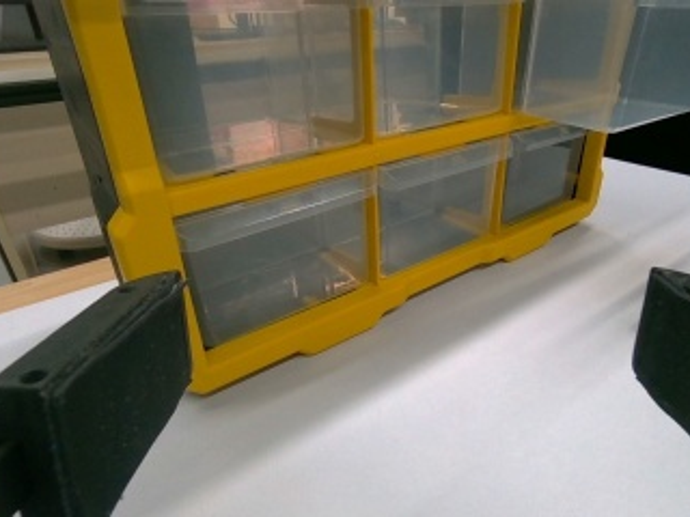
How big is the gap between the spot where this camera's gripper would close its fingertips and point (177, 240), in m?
0.141

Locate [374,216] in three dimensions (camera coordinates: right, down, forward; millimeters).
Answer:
(18, -26, 291)

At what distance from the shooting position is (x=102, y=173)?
231mm

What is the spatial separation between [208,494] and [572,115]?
298 mm

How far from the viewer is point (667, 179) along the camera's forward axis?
53.3cm

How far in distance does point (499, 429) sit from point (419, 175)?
0.154 metres

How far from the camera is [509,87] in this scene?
32.3 cm

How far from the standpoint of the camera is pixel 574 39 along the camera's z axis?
0.928 ft

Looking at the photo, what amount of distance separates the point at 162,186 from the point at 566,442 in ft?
0.733

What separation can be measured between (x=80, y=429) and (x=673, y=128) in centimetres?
103.9

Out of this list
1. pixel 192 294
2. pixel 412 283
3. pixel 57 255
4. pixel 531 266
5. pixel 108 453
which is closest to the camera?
pixel 108 453

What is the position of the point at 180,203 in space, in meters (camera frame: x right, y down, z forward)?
(-0.075, -0.025, 0.215)

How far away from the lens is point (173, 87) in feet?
0.670

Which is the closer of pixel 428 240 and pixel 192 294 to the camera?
pixel 192 294

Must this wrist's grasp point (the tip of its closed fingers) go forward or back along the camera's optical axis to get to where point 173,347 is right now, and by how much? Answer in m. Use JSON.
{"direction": "back", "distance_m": 0.026}

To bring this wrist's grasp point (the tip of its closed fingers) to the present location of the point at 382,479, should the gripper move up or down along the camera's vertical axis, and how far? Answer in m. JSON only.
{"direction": "down", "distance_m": 0.094}

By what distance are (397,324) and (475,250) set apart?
91mm

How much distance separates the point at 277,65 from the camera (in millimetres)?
227

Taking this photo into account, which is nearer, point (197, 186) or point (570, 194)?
point (197, 186)

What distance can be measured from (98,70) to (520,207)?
12.69 inches

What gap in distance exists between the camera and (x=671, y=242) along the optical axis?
1.307ft

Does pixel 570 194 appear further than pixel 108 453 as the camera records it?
Yes

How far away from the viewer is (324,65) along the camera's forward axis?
241 mm

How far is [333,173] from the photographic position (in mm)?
257

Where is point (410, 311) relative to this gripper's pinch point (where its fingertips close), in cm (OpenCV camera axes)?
(3.3, 3.0, 21.7)

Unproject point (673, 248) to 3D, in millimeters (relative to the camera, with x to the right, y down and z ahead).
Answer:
(281, -8, 388)

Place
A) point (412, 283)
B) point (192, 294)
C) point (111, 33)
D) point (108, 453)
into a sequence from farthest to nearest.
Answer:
point (412, 283) → point (192, 294) → point (111, 33) → point (108, 453)
